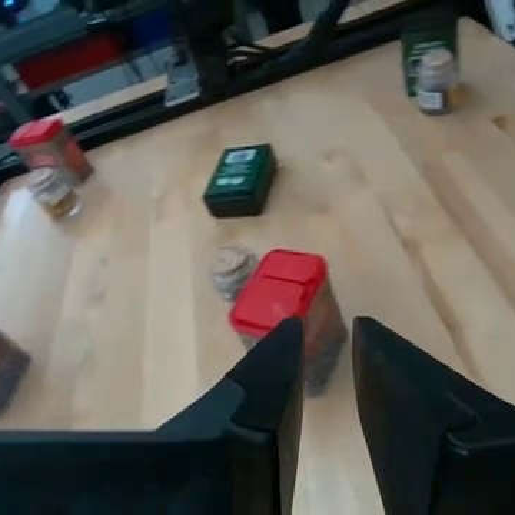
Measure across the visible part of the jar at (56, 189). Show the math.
Actual span ≈ 4.2 cm
Edges: (39, 204), (66, 181)
Span in pixels = √((66 - 39)² + (204 - 181)²) = 35 px
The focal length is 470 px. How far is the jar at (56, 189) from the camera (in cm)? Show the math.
Distance from the camera = focal length × actual span / span in pixels = 470 × 4.2 / 35 = 56.4 cm
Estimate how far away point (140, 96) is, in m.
0.719
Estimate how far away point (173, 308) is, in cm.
41.6
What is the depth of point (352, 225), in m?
0.425
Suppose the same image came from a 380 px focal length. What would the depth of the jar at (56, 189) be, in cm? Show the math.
Distance from the camera = focal length × actual span / span in pixels = 380 × 4.2 / 35 = 45.6 cm
